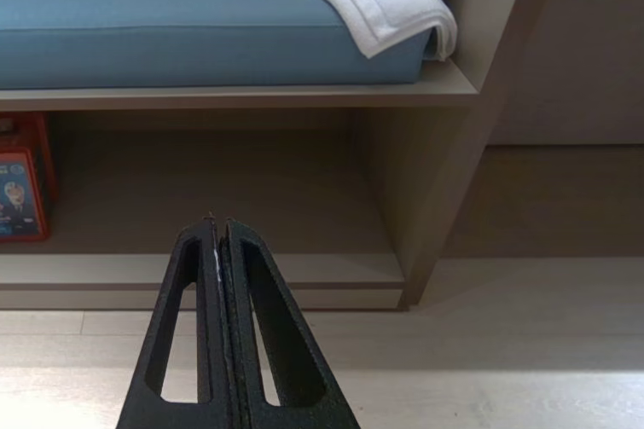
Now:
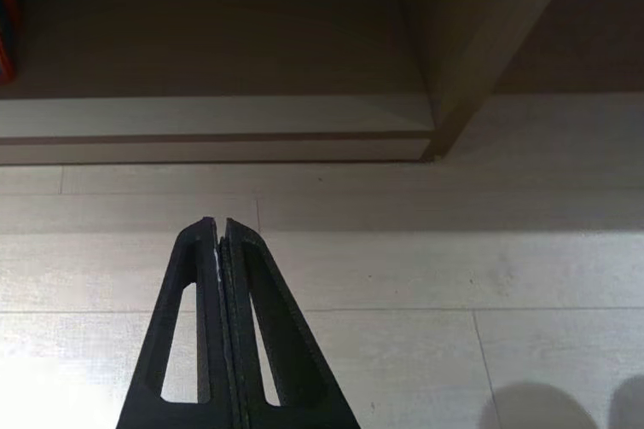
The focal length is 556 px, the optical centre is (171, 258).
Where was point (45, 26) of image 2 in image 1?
[77, 200]
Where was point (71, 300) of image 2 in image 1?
[85, 426]
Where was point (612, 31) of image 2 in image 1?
[546, 211]
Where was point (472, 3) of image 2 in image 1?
[419, 181]
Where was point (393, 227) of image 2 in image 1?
[378, 365]
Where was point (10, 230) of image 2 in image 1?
[34, 364]
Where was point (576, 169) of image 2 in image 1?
[535, 318]
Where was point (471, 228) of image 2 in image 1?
[448, 367]
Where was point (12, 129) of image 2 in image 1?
[44, 277]
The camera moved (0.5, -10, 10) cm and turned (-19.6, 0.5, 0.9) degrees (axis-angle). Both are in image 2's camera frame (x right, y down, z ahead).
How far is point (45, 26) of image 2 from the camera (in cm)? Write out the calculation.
In image 1: (77, 200)
Lens distortion: small
With the camera's turn undone = (77, 200) rotated by (19.6, -0.5, -0.9) degrees = (59, -6)
Disparity in y = -6 - 26 = -32 px
Pixels from centre = -6 - 258 = -264 px
Depth = (focal length × move down - pixels from centre × move ahead) / disparity = (556 × (-10) - (-264) × 10) / (-32) = (-5560 - (-2640)) / (-32) = -2920 / (-32) = 91.2 cm
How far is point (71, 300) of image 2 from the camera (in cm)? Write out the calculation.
In image 1: (85, 426)
Lens distortion: small
With the camera's turn undone = (85, 426) rotated by (19.6, -0.5, -0.9) degrees = (85, 232)
Disparity in y = 232 - 300 = -68 px
Pixels from centre = 232 - 258 = -26 px
Depth = (focal length × move down - pixels from centre × move ahead) / disparity = (556 × (-10) - (-26) × 10) / (-68) = (-5560 - (-260)) / (-68) = -5300 / (-68) = 77.9 cm
